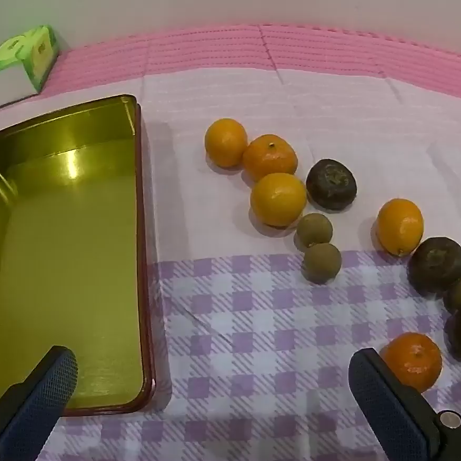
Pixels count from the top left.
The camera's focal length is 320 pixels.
If the gold tin tray at 36,260 had to go to where the fruit at 279,196 is, what would the move be in the camera's left/right, up/down and forward/back directions? (Unit: millimetres) Count right and up and forward as positive.
[173, 41, -21]
Would the fruit at 279,196 turn out narrow enough for fingers spreading to 10 millimeters? Write 1 for yes and 0 for no.
0
